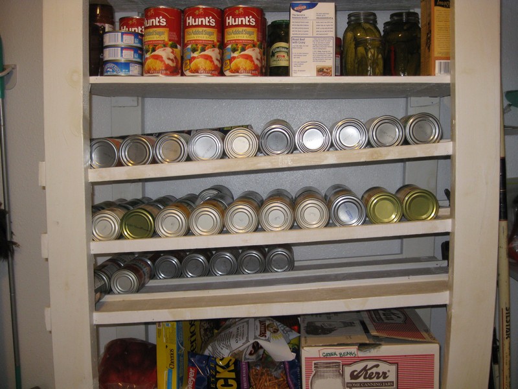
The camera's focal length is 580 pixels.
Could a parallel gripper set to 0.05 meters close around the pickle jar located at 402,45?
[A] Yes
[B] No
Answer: [B] No
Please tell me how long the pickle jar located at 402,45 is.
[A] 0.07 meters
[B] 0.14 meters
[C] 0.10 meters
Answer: [B] 0.14 meters
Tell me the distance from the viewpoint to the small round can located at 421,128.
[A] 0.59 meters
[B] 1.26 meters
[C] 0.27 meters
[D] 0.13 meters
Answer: [B] 1.26 meters
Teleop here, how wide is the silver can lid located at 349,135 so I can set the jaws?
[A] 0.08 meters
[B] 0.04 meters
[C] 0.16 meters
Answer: [A] 0.08 meters
